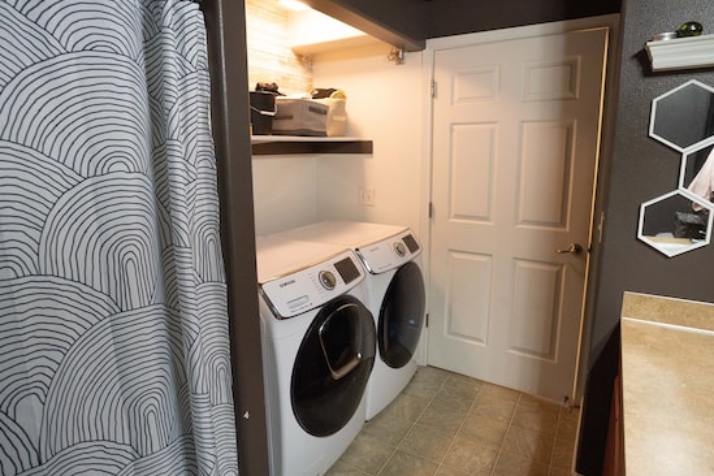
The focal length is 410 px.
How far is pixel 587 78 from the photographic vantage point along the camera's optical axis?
77.9 inches

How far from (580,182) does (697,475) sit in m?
1.56

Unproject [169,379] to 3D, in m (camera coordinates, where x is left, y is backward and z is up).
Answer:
(0.54, -1.18, -0.40)

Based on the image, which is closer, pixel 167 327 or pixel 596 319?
pixel 167 327

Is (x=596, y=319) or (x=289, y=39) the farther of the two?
(x=289, y=39)

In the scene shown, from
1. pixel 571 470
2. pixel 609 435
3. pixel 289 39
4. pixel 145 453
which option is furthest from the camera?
pixel 289 39

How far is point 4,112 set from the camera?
2.56ft

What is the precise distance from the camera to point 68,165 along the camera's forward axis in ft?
2.91

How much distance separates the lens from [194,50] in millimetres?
1078

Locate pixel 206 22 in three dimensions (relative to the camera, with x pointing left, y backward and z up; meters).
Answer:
(0.43, -1.15, 0.62)

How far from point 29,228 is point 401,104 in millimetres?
2020

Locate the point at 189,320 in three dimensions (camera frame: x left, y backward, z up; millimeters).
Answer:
(453, -1108, -222)

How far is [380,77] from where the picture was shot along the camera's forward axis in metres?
2.47

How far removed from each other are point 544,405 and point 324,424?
134cm

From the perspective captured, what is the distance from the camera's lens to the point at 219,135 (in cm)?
120

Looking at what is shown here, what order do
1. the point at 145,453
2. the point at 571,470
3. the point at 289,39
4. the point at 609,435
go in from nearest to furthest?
1. the point at 145,453
2. the point at 609,435
3. the point at 571,470
4. the point at 289,39

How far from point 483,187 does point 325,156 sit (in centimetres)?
103

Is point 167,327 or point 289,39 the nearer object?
point 167,327

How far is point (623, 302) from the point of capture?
1.46 meters

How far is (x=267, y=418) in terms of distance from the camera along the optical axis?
151cm

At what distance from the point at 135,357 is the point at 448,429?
5.37ft

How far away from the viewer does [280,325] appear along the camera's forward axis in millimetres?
1449

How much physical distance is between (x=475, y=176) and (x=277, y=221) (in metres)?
1.18
